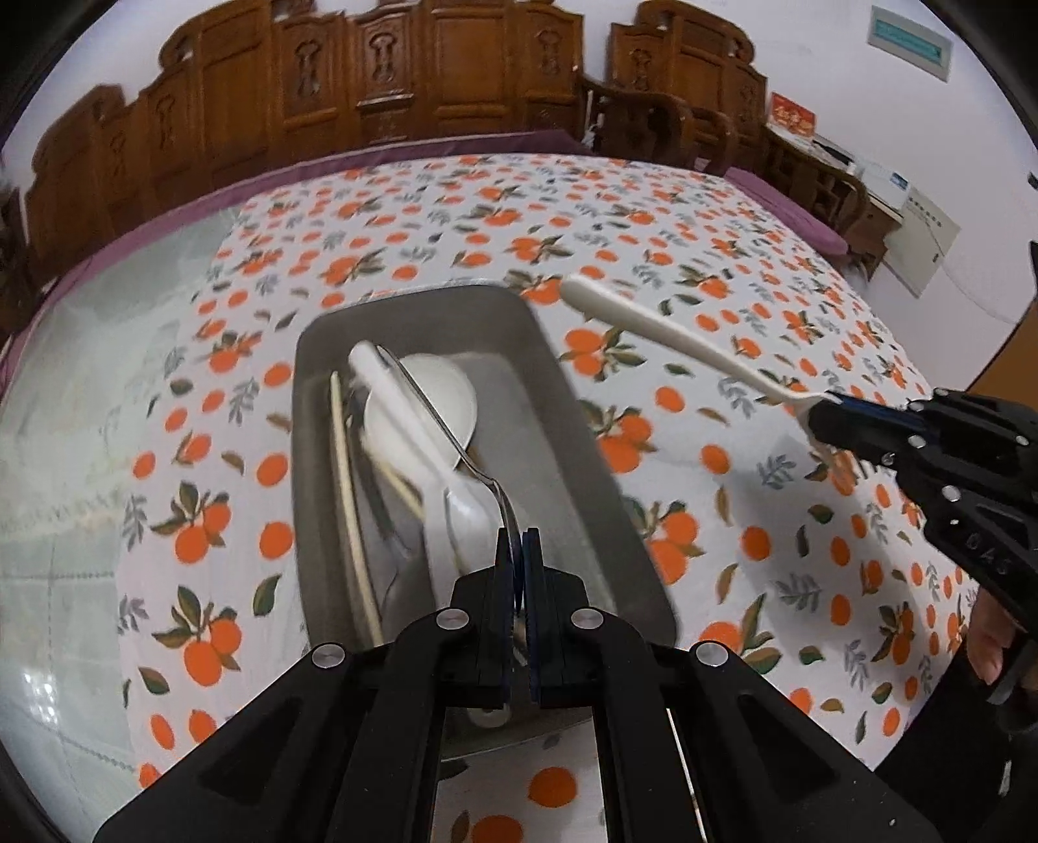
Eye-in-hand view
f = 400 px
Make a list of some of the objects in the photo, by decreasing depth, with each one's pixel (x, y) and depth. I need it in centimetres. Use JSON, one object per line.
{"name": "purple seat cushion", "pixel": [543, 141], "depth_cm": 88.0}
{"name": "purple seat cushion", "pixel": [816, 233], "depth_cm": 78.5}
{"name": "carved wooden chair", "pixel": [653, 127], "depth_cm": 63.8}
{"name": "gray plastic tray", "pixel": [532, 434], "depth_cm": 21.9}
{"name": "wooden chopstick", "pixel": [347, 500], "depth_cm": 18.0}
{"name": "orange print tablecloth", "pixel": [835, 593], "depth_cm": 17.6}

